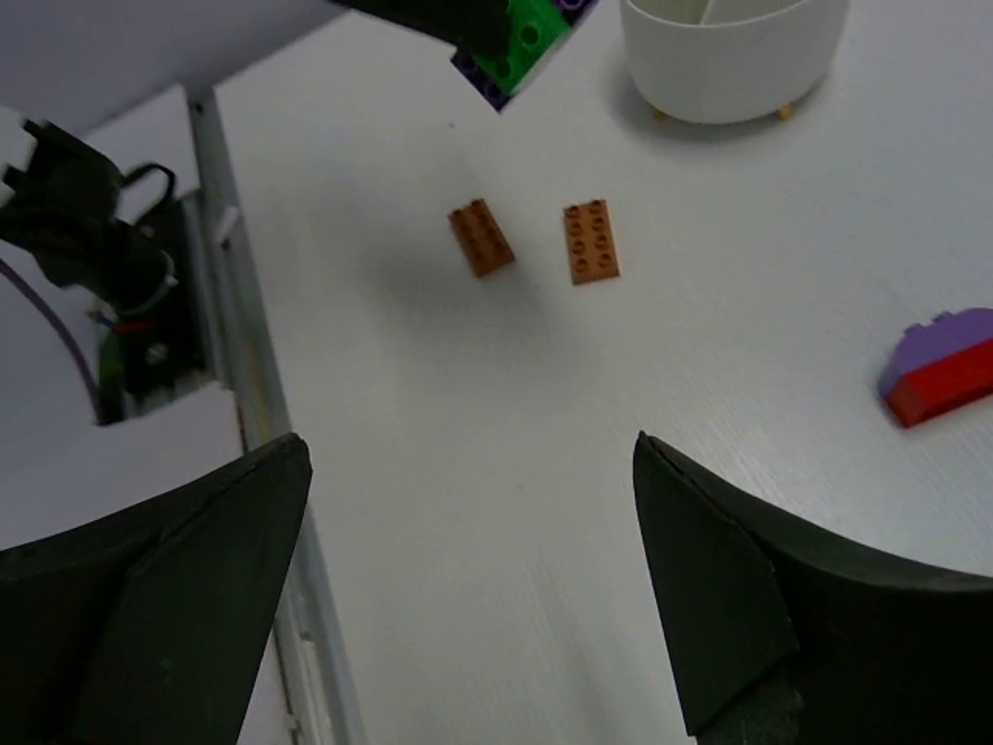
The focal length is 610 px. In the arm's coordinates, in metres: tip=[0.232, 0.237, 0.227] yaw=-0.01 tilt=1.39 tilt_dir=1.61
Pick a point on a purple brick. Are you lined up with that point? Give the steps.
Purple brick: pixel (953, 332)
Going straight down, the gripper lands at: (576, 596)
Gap right in the picture ≈ 0.205 m
Gap up in the picture ≈ 0.115 m
Picture right, in the arm's axes = (cos(yaw), sin(yaw)) = (cos(-0.01), sin(-0.01)) = (1.000, -0.010)
Picture up, in the arm's axes = (-sin(yaw), cos(yaw)) = (0.010, 1.000)
Move = gap right × picture right + gap up × picture up = 0.205 × (1.000, -0.010) + 0.115 × (0.010, 1.000) = (0.206, 0.113) m
New position = tip + move = (0.232, 0.237) + (0.206, 0.113) = (0.438, 0.350) m
Length of the move = √(0.206² + 0.113²) = 0.235 m
Lined up (within 0.02 m)? 0.235 ≥ 0.02, so no
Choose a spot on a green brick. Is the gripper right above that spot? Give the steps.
Green brick: pixel (539, 24)
Going straight down, the gripper lands at: (576, 596)
Gap right in the picture ≈ 0.021 m (measured in the arm's xy plane; from this camera angle, the point appears left of the landing spot)
Gap up in the picture ≈ 0.176 m
Picture right, in the arm's axes = (cos(yaw), sin(yaw)) = (cos(-0.01), sin(-0.01)) = (1.000, -0.010)
Picture up, in the arm's axes = (-sin(yaw), cos(yaw)) = (0.010, 1.000)
Move = gap right × picture right + gap up × picture up = 0.021 × (1.000, -0.010) + 0.176 × (0.010, 1.000) = (0.023, 0.176) m
New position = tip + move = (0.232, 0.237) + (0.023, 0.176) = (0.255, 0.413) m
Length of the move = √(0.023² + 0.176²) = 0.177 m
Lined up (within 0.02 m)? 0.177 ≥ 0.02, so no
